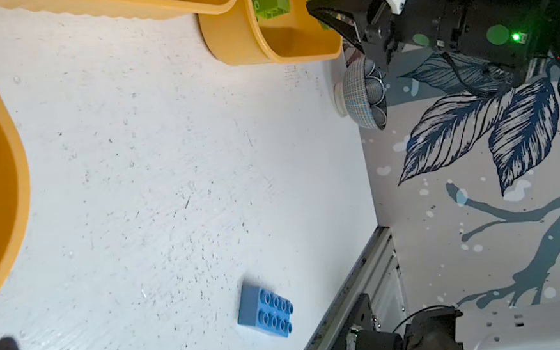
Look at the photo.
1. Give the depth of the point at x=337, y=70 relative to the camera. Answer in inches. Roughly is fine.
29 in
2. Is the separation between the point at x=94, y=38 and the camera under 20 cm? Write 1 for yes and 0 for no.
0
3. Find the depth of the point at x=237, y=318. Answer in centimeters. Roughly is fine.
41 cm
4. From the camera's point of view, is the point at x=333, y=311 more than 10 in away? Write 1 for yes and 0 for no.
1
